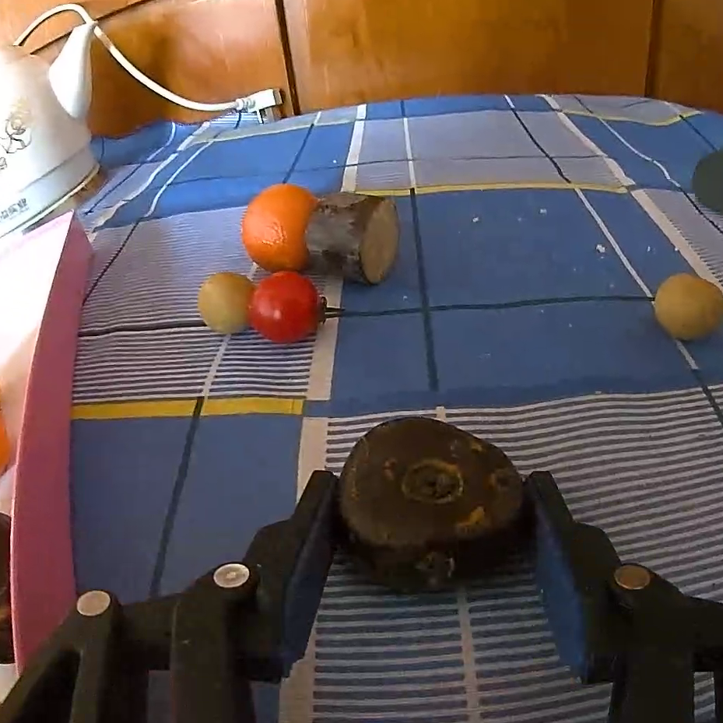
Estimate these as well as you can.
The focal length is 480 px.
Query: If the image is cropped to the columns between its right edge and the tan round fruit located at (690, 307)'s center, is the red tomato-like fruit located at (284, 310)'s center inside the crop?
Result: no
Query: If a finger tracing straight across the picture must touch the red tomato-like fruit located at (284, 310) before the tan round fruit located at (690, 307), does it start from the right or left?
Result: left
